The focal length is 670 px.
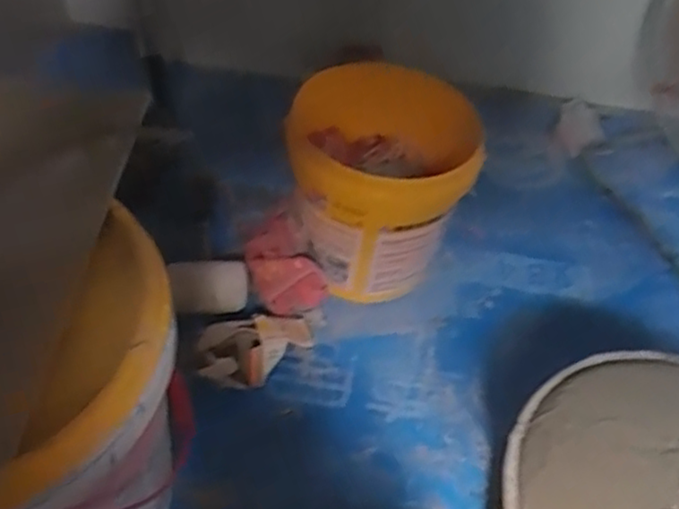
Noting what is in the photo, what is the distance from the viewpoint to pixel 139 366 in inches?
18.10

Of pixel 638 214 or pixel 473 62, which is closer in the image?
pixel 638 214

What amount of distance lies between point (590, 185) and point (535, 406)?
2.242 feet

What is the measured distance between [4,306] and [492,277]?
678mm

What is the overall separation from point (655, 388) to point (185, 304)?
547 mm

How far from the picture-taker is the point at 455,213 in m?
1.06

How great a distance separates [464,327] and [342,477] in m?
0.28

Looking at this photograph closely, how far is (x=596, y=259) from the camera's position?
1.06 m

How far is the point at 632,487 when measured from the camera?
530 mm

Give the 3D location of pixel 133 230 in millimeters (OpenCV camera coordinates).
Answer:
(-166, -19, 543)

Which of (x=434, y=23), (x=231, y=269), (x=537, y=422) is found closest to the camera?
(x=537, y=422)

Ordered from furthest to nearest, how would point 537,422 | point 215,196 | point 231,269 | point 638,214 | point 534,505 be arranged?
point 638,214
point 215,196
point 231,269
point 537,422
point 534,505

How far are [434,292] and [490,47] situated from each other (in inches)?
44.29

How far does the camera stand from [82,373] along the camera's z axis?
450 mm

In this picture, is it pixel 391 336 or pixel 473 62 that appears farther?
pixel 473 62

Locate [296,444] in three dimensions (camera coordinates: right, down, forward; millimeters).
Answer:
(-51, 223, 789)

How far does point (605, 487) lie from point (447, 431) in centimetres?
31.9

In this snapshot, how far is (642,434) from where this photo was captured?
564mm

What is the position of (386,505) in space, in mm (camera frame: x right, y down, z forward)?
(52, 280, 751)

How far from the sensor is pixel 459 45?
184.5cm

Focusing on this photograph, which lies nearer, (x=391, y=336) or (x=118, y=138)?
(x=118, y=138)

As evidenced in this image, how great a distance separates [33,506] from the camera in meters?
0.41

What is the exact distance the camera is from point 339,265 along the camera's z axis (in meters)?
0.90
